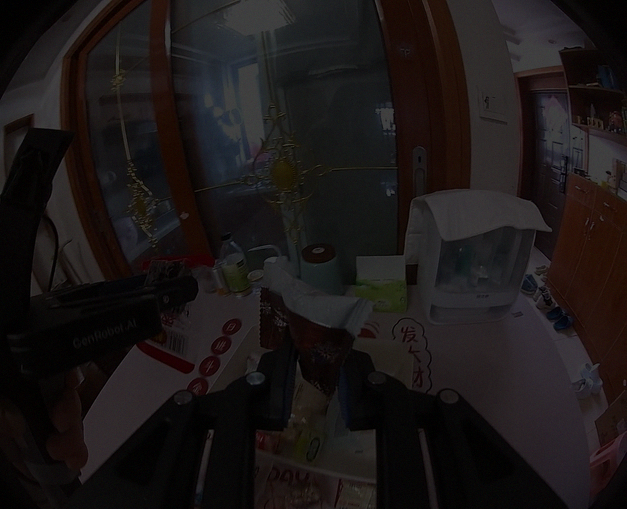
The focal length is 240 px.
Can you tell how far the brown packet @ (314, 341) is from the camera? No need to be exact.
About 90 mm from the camera.

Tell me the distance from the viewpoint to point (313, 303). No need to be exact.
Maybe 95 mm.

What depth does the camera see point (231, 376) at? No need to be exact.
Somewhere near 388 mm.

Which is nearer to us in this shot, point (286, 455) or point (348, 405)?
Going with point (348, 405).

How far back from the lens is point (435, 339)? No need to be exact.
The camera is 474 mm from point (435, 339).

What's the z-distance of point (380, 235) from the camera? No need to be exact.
643 mm from the camera.

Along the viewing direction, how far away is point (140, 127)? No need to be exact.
The camera is 609 mm from point (140, 127).

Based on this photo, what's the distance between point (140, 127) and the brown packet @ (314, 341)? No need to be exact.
Around 1014 mm, point to point.

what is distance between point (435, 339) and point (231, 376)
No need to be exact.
roughly 433 mm

